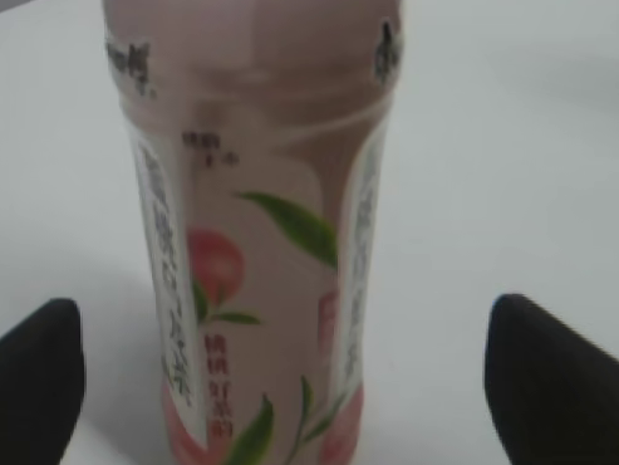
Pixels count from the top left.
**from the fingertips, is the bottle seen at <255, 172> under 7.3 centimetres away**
yep

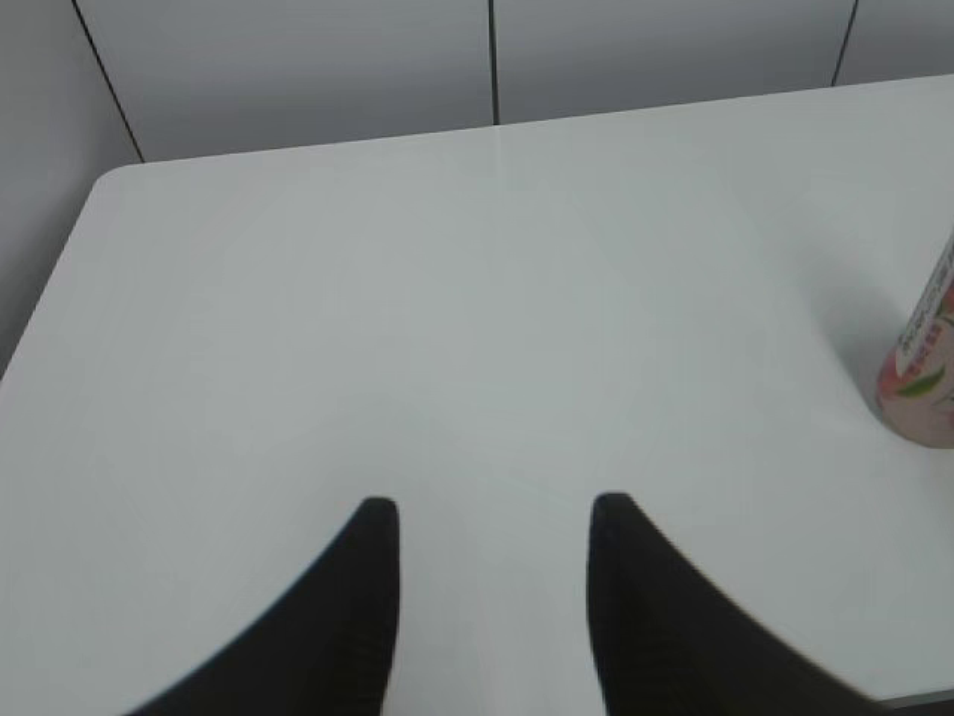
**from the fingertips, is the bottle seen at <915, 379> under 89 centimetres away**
yep

